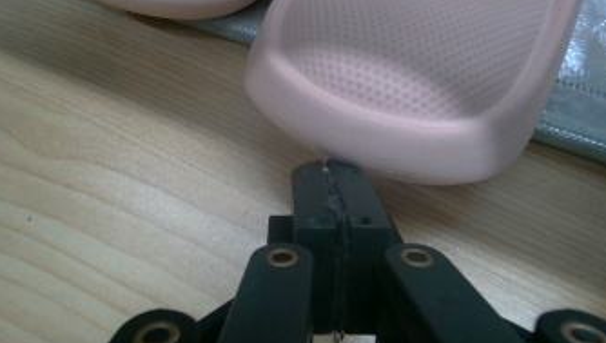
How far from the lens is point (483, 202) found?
0.416ft

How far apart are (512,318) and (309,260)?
0.248ft

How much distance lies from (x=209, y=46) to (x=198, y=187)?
0.065 m

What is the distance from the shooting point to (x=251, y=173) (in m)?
0.132

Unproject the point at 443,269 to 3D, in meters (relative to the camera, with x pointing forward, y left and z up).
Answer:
(0.066, -0.023, -0.016)

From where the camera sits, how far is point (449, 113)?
0.263 ft

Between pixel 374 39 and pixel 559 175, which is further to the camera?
pixel 559 175

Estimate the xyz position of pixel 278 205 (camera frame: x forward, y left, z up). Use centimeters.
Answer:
(12.6, 0.8, -1.1)

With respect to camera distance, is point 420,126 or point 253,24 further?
point 253,24

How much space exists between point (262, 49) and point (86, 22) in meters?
0.121

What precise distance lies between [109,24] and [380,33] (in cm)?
13.2

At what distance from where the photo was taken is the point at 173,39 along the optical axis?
162 millimetres

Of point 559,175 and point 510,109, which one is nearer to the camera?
point 510,109

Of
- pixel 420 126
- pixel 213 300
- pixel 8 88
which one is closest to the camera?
pixel 420 126

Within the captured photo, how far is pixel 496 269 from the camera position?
11.7 centimetres

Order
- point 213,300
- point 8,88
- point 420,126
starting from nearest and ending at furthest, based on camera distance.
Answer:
point 420,126, point 213,300, point 8,88

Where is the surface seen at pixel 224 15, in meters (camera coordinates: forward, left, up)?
(0.156, 0.032, 0.062)

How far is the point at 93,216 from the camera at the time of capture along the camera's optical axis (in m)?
0.125

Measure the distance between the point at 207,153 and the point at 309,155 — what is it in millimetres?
35

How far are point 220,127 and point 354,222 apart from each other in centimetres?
8.2

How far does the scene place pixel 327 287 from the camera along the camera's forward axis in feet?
0.237

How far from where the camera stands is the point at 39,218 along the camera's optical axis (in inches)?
4.90

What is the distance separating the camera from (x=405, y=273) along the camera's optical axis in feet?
0.212
